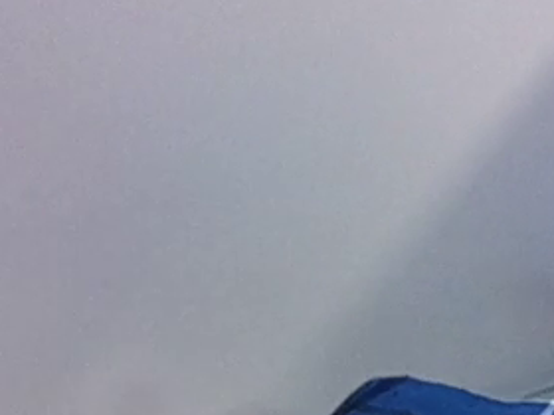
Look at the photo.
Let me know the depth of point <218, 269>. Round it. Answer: 0.42 metres
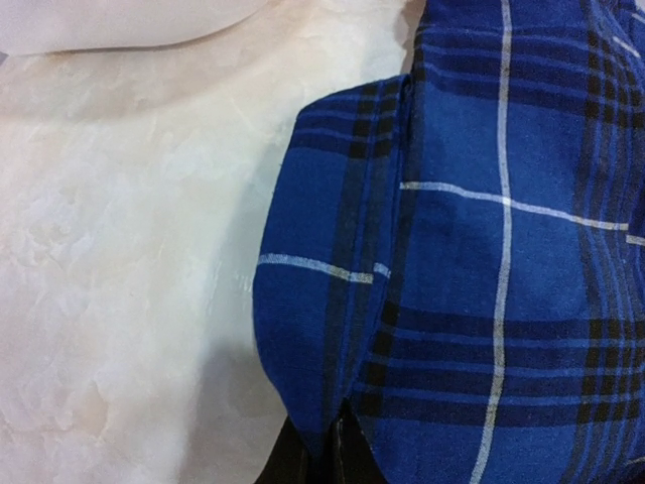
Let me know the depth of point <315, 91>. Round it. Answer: 0.14 metres
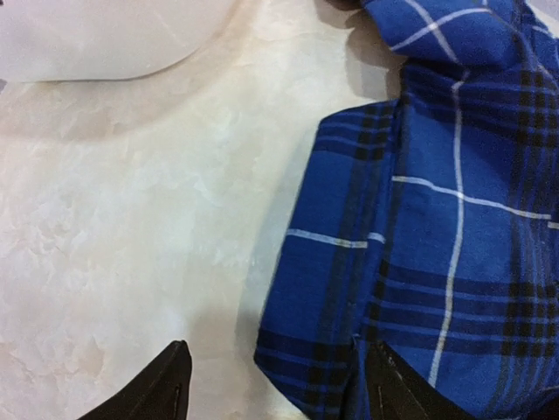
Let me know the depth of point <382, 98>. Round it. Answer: 0.17 metres
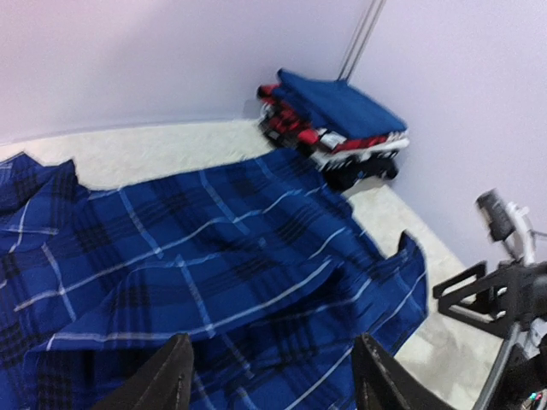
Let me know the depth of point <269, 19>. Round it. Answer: 0.52 metres
